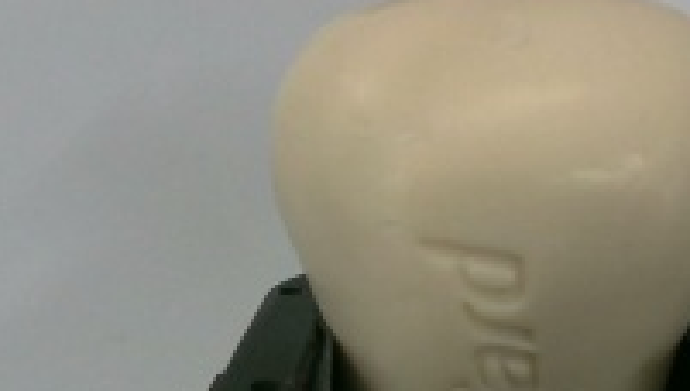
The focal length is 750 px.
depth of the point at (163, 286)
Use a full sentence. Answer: The estimated depth of the point at (163, 286) from the camera is 16.3 centimetres.
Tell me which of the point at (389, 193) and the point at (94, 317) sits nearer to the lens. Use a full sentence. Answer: Of the point at (389, 193) and the point at (94, 317), the one in front from the camera's view is the point at (389, 193).
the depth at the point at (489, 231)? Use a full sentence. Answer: The camera's distance to the point at (489, 231) comes out to 7.2 centimetres.
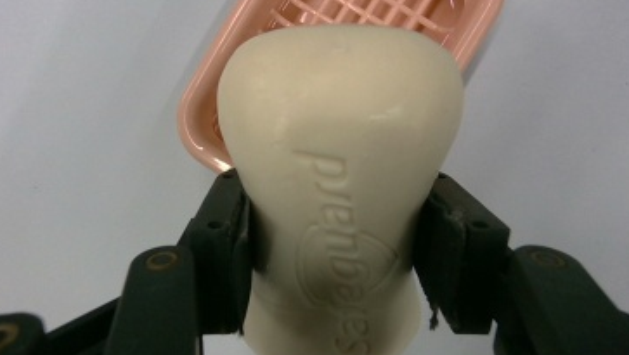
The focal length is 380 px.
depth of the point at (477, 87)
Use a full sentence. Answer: The estimated depth of the point at (477, 87) from the camera is 16.8 centimetres.
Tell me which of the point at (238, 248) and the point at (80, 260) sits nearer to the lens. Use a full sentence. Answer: Of the point at (238, 248) and the point at (80, 260), the one in front from the camera's view is the point at (238, 248).
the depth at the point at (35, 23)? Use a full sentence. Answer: The camera's distance to the point at (35, 23) comes out to 18.1 centimetres.
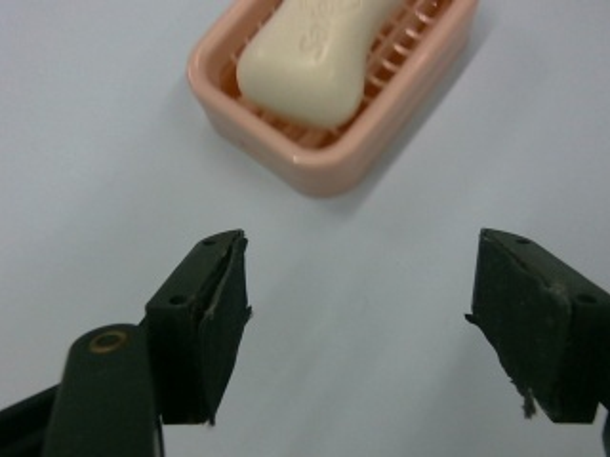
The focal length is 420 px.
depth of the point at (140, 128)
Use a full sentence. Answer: The estimated depth of the point at (140, 128) from the camera is 20.8 centimetres.
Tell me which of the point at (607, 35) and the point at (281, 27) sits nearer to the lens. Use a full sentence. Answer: Of the point at (607, 35) and the point at (281, 27), the one in front from the camera's view is the point at (281, 27).
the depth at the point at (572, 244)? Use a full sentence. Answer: The camera's distance to the point at (572, 244) comes out to 17.3 centimetres.
